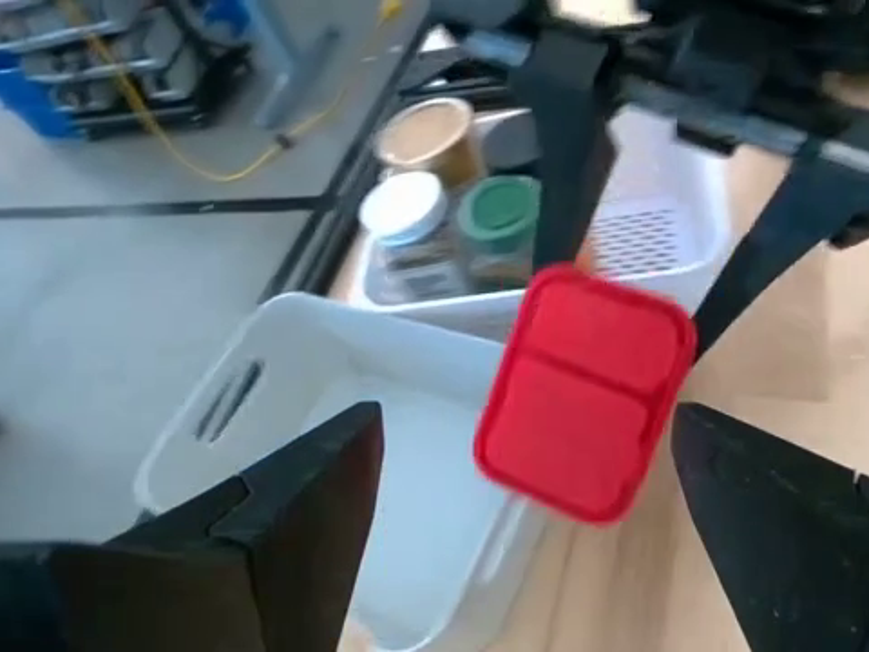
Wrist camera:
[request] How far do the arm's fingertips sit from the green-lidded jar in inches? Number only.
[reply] 7.7
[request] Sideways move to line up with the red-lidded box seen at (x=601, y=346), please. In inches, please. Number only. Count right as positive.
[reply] 0.9
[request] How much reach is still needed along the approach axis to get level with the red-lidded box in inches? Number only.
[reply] 1.9
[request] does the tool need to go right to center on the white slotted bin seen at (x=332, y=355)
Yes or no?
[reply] No
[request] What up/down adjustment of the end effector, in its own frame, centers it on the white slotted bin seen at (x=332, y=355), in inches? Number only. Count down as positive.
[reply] 3.6
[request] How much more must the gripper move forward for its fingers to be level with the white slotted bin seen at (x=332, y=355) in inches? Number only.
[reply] 10.2
